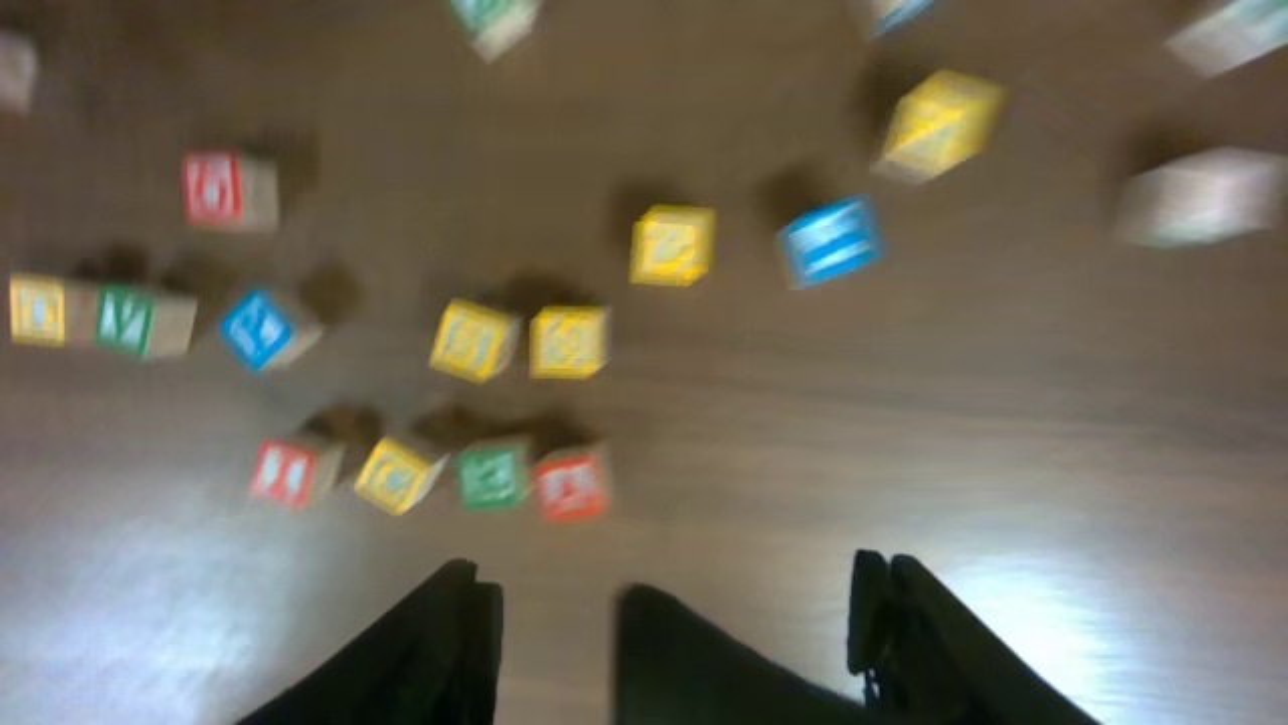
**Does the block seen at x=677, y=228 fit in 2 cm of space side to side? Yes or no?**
No.

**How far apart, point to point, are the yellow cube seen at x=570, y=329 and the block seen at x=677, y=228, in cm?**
Approximately 7.1 cm.

